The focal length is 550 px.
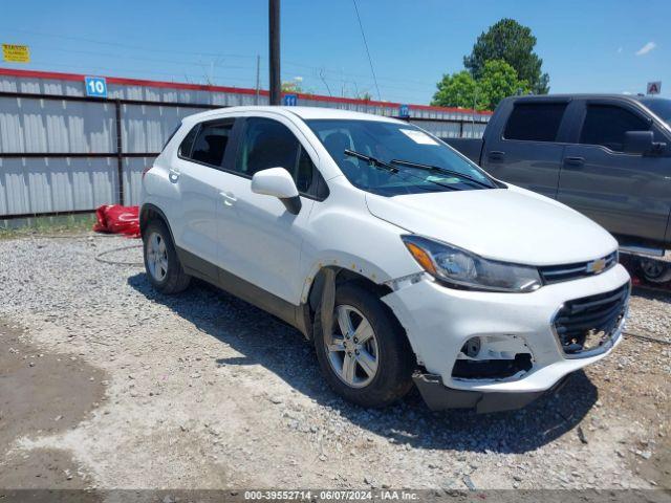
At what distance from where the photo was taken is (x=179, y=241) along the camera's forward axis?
4.99 metres

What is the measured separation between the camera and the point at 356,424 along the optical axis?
3314mm

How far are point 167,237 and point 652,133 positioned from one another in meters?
4.92

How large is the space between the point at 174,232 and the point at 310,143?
73.6 inches

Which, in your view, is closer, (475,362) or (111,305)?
(475,362)

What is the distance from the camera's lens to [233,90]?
12461mm

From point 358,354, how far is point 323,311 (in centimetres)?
36

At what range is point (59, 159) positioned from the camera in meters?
9.83

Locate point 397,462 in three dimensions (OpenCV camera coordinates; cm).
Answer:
(33, 113, 298)

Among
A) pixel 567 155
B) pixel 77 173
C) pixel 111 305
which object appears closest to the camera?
pixel 111 305

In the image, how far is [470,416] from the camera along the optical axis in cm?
345

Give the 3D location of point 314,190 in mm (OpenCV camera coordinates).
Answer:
(-142, -406, 3678)

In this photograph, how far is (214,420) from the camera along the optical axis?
3332 millimetres

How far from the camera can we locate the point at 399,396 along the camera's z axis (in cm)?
323

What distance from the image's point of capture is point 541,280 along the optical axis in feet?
9.65

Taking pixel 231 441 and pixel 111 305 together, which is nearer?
pixel 231 441

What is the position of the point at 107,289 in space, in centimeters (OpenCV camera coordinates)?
(-238, 40, 580)

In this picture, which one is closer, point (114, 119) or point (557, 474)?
point (557, 474)

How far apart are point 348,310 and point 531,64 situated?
224 feet

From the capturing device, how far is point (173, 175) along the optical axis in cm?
507

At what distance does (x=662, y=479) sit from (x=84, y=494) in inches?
116

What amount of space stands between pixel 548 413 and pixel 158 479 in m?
2.35

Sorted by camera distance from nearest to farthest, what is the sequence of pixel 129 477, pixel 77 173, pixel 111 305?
pixel 129 477 → pixel 111 305 → pixel 77 173
